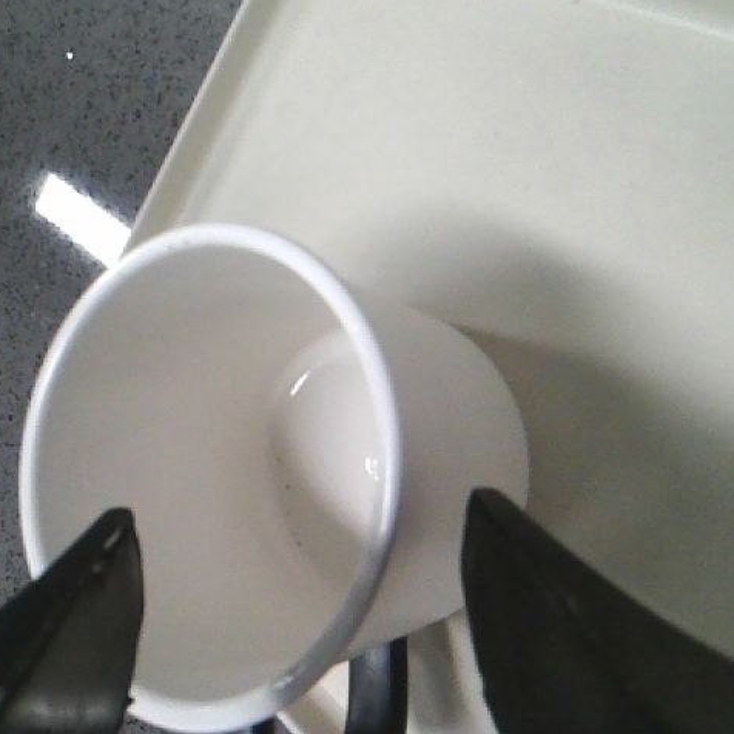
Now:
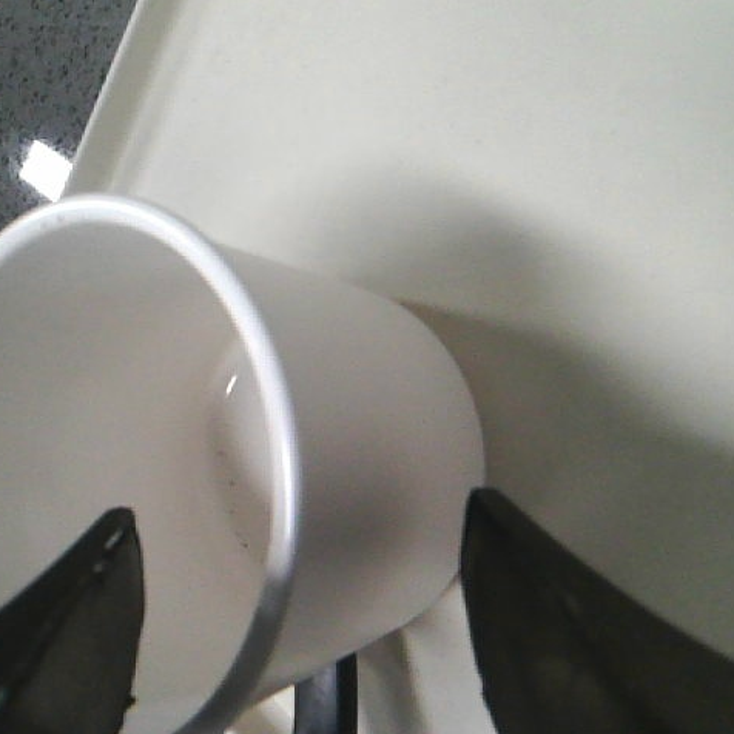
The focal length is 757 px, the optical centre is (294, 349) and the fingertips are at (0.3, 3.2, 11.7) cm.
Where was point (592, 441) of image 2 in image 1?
[625, 452]
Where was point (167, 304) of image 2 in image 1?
[252, 320]
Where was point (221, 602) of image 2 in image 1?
[281, 592]
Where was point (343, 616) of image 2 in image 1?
[403, 602]
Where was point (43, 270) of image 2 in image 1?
[162, 285]
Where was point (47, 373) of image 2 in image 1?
[146, 378]
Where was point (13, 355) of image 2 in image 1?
[121, 360]
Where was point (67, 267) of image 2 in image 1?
[181, 283]
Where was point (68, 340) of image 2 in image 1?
[168, 348]
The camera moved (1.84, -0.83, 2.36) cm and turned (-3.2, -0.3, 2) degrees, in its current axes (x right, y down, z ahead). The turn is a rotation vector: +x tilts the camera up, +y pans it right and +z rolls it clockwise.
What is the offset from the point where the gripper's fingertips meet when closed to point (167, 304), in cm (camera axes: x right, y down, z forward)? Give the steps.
In image 1: (252, 320)
Lens distortion: small
Without the rotation = (252, 320) rotated by (3.2, 0.3, -2) degrees = (254, 279)
Parallax in x = 254 − 167 = 87 px
Pixels from centre = 254 − 294 = -40 px
Depth = (focal length × move right − pixels from centre × move ahead) / parallax = (757 × 1.84 − (-40) × 2.36) / 87 = (1392.88 − (-94.4)) / 87 = 1487.28 / 87 = 17.1 cm
Right of the camera = (x − centre x) × depth / focal length = (167 − 294) × 17.1 / 757 = -2.9 cm
Down from the camera = (y − centre y) × depth / focal length = (304 − 349) × 17.1 / 757 = -1.0 cm
From the fingertips = (right, down, depth) − fingertips = (-2.9, -1.0, 17.1) − (0.3, 3.2, 11.7) = (-3.2, -4.2, 5.4) cm
Between the fingers? no
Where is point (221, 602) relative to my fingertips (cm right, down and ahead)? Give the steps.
In image 1: (281, 592)
Lens distortion: small
Without the rotation = (281, 592) rotated by (3.2, 0.3, -2) degrees = (293, 546)
Parallax in x = 293 − 221 = 72 px
Pixels from centre = 293 − 294 = -1 px
Depth = (focal length × move right − pixels from centre × move ahead) / parallax = (757 × 1.84 − (-1) × 2.36) / 72 = (1392.88 − (-2.36)) / 72 = 1395.24 / 72 = 19.4 cm
Right of the camera = (x − centre x) × depth / focal length = (221 − 294) × 19.4 / 757 = -1.9 cm
Down from the camera = (y − centre y) × depth / focal length = (602 − 349) × 19.4 / 757 = 6.5 cm
From the fingertips = (right, down, depth) − fingertips = (-1.9, 6.5, 19.4) − (0.3, 3.2, 11.7) = (-2.2, 3.3, 7.7) cm
Between the fingers? no
